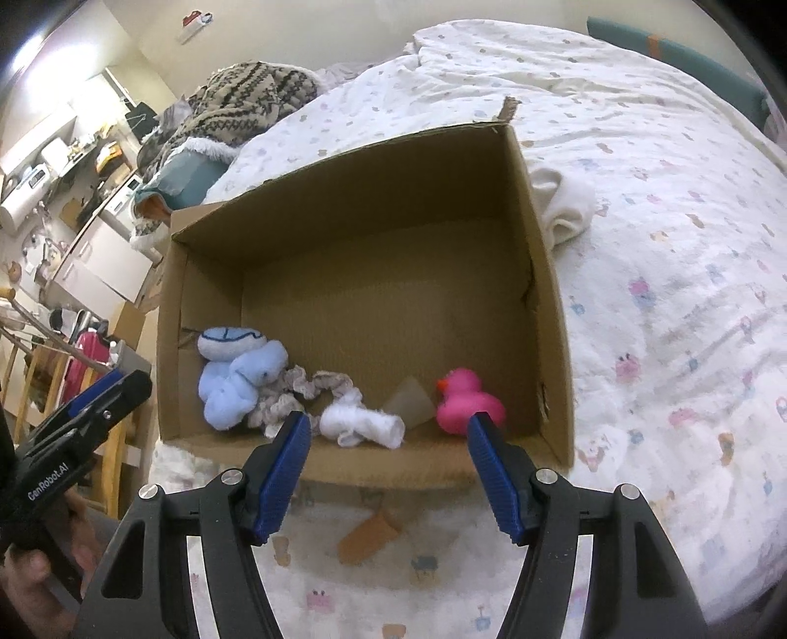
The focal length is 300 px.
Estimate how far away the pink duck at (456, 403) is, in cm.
19.3
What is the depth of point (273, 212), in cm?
20.5
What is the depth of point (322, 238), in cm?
25.8
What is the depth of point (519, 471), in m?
0.078
